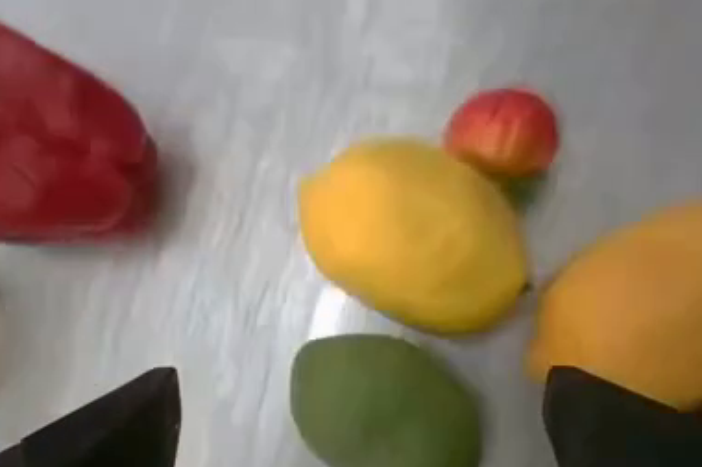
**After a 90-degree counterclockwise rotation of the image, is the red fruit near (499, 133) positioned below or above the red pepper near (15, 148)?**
above

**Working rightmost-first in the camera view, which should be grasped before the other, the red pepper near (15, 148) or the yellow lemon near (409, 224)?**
the yellow lemon

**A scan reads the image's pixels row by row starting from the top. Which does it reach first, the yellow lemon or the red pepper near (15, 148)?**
the red pepper

